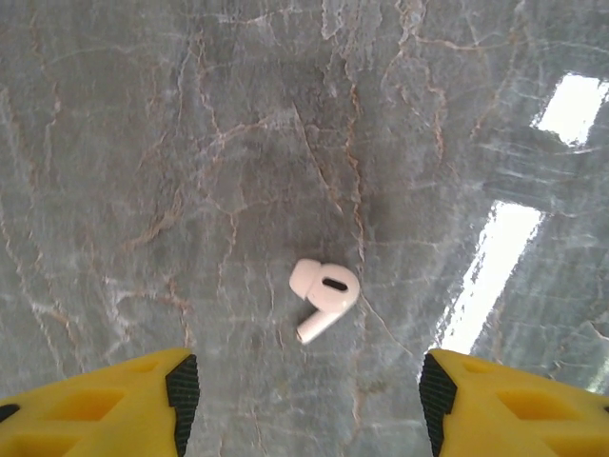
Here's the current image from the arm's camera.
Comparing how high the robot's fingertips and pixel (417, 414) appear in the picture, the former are higher.
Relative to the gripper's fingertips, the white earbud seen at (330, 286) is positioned 1 cm to the right, 0 cm up and 3 cm forward.
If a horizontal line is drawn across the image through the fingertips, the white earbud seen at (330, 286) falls above it.
